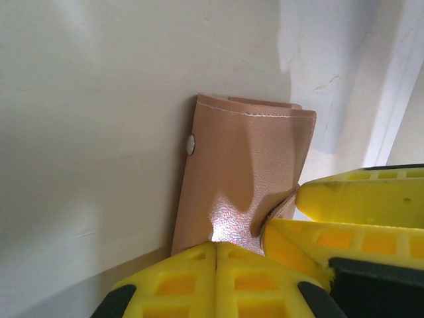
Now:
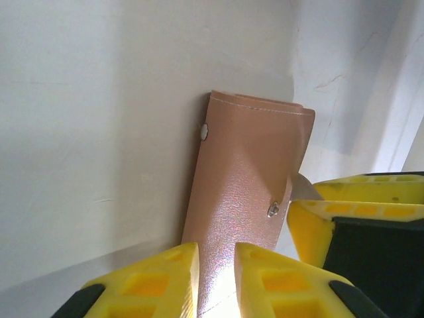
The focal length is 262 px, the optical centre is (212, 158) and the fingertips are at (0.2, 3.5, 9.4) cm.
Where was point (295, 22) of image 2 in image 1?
[296, 18]
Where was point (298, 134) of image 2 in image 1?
[298, 140]
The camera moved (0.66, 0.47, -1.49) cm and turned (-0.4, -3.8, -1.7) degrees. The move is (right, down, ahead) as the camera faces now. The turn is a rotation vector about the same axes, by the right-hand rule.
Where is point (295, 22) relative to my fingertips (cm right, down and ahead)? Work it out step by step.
In image 1: (296, 18)
Lens distortion: small
Corrected for the turn = (296, 18) rotated by (0.4, 3.8, 1.7) degrees = (320, 15)
Disparity in x = 320 − 295 = 25 px
Pixels from centre = 320 − 212 = 108 px
Depth = (focal length × move right − pixels from centre × move ahead) / disparity = (262 × 0.66 − 108 × (-1.49)) / 25 = (172.92 − (-160.92)) / 25 = 333.84 / 25 = 13.4 cm
Right of the camera ≈ 4.3 cm
Down from the camera ≈ -7.1 cm
From the fingertips = (right, down, depth) − fingertips = (4.3, -7.1, 13.4) − (0.2, 3.5, 9.4) = (4.1, -10.6, 4.0) cm
Between the fingers? no
